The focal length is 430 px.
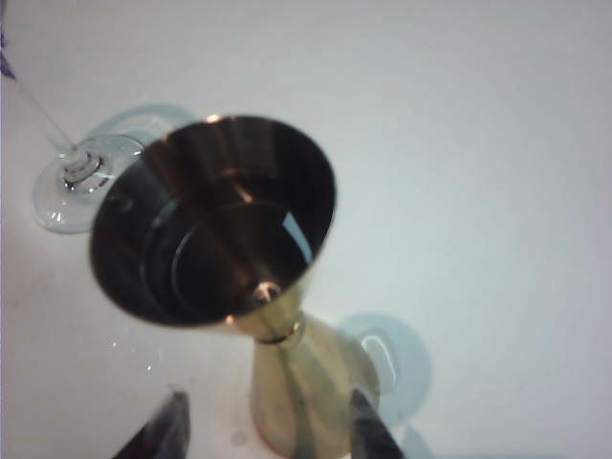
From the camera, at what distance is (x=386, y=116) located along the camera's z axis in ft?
0.85

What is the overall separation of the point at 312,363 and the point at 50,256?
18.0cm

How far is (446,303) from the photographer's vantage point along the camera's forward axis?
0.19 m

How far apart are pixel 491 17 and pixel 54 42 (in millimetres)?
347

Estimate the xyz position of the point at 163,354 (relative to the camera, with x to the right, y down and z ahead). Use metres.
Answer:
(-0.067, 0.057, 0.197)

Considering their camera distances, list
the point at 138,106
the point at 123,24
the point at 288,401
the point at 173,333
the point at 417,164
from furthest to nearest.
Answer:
the point at 123,24
the point at 138,106
the point at 417,164
the point at 173,333
the point at 288,401

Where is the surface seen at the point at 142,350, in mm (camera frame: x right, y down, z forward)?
(-77, 56, 200)

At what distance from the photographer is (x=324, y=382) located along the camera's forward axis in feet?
0.46

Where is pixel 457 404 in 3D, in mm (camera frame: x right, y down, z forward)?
(56, 68, 167)

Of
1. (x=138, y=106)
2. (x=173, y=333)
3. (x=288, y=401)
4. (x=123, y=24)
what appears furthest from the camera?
(x=123, y=24)

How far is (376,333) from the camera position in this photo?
188mm

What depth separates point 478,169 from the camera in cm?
22.8

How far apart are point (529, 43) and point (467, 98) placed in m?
0.06

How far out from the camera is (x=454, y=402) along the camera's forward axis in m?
0.17

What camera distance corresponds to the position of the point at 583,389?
16.3cm

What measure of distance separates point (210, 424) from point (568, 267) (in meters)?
0.17

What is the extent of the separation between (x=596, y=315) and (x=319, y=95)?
0.19m

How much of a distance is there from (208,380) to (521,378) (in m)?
0.13

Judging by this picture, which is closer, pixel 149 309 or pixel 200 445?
pixel 149 309

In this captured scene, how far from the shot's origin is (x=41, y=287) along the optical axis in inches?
8.96

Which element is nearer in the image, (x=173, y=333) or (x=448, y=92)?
(x=173, y=333)

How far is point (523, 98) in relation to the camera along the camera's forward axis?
0.25m

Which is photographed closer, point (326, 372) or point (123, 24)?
point (326, 372)
